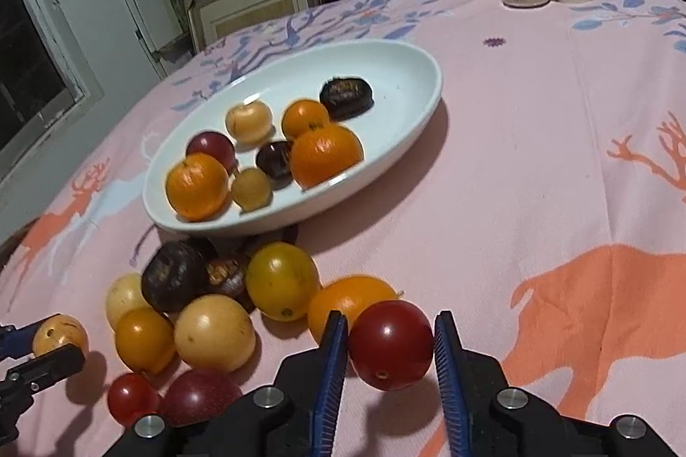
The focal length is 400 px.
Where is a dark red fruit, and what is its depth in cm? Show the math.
Location: (390, 337)
Edges: (382, 302), (399, 388)
Apparent size = sqrt((399 - 382)^2 + (388 - 302)^2) = 88 px
Actual size ≈ 2.9 cm
Depth = focal length * actual size / apparent size = 400 * 2.9 / 88 = 13.2 cm
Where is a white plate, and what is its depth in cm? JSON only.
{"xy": [405, 78], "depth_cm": 32.3}
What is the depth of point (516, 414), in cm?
7.2
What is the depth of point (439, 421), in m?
0.14
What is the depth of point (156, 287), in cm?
18.7
